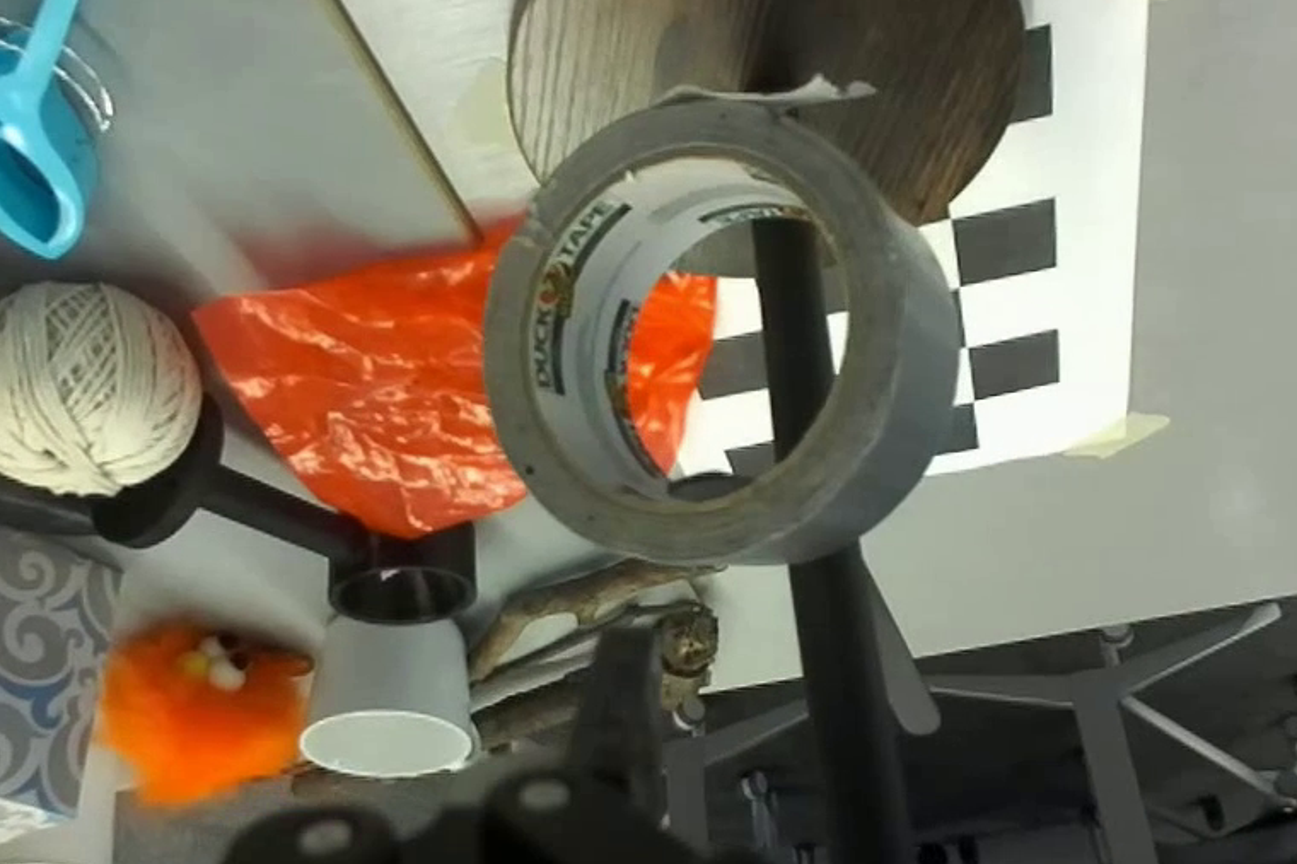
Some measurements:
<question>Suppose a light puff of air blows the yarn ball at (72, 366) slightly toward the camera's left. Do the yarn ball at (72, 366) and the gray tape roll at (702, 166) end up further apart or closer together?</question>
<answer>further apart</answer>
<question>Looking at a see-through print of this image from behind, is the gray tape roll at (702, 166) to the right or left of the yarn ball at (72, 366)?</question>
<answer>left</answer>
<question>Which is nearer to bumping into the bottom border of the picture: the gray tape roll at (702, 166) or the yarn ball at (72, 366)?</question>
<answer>the yarn ball</answer>
